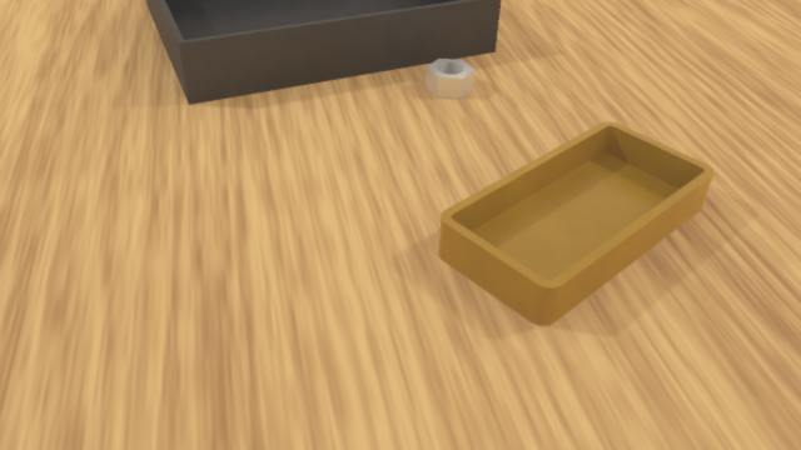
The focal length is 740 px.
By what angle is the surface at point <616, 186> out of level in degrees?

0°

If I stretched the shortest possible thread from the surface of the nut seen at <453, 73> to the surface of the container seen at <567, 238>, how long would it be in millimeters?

69mm

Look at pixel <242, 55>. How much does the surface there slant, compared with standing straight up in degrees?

0°

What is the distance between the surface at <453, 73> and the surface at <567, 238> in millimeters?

124mm

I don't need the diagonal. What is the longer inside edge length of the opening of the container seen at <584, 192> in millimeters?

91mm

